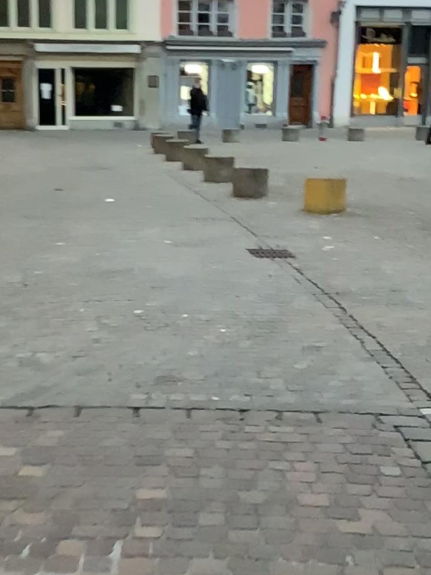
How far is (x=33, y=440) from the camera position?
13.0 ft

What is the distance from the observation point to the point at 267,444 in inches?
157

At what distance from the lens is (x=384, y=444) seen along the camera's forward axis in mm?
4041

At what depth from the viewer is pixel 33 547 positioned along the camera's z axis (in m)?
2.98
